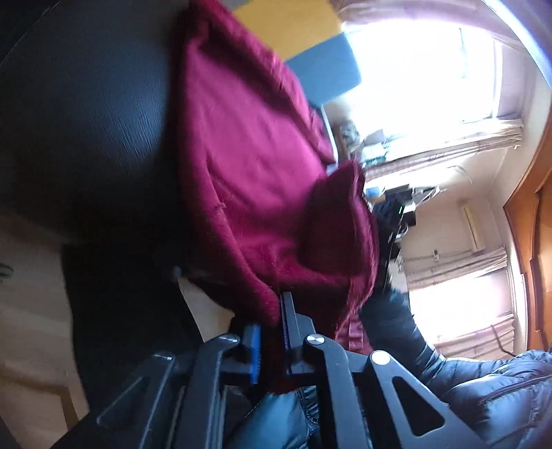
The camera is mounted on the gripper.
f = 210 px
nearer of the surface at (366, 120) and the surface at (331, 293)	the surface at (331, 293)
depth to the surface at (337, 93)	98 cm
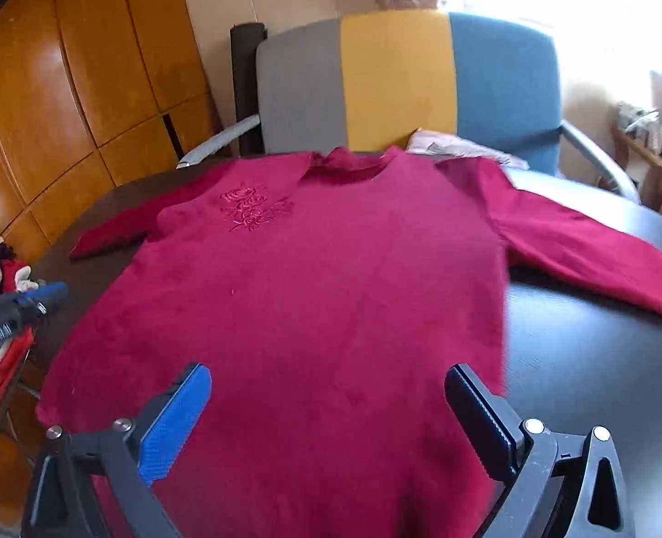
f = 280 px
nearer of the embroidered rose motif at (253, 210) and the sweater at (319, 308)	the sweater
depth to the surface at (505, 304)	17 cm
